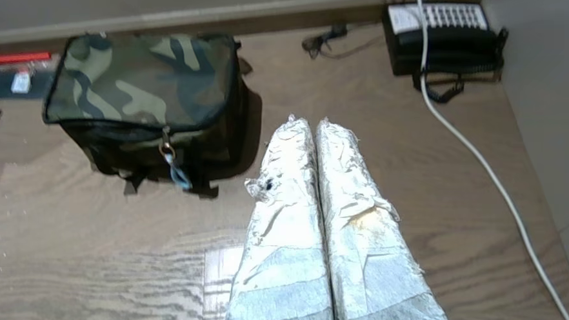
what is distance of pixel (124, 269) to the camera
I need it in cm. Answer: 72.6 centimeters
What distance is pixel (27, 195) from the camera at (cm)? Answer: 81.0 centimeters
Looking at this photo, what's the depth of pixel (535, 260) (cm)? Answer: 67.8 centimeters
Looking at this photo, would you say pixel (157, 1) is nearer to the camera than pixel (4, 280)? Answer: nope
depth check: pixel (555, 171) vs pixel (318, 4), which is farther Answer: pixel (318, 4)
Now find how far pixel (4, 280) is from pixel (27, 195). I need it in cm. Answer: 16.5 centimeters
